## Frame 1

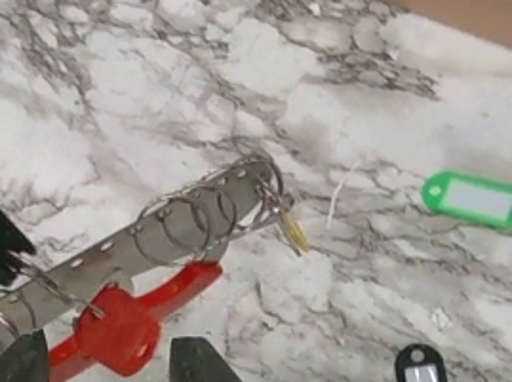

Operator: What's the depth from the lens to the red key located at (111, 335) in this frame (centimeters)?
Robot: That's 21.0 centimeters.
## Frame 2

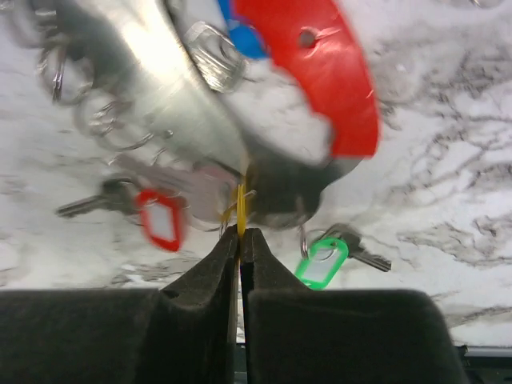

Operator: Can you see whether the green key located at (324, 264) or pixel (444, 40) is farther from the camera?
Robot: My answer is the green key located at (324, 264).
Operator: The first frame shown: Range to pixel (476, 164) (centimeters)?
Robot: The camera is 39.3 centimeters from pixel (476, 164).
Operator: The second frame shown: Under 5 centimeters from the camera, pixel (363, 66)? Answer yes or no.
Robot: No.
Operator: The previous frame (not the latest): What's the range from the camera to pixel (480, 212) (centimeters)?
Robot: Maybe 38.1 centimeters.
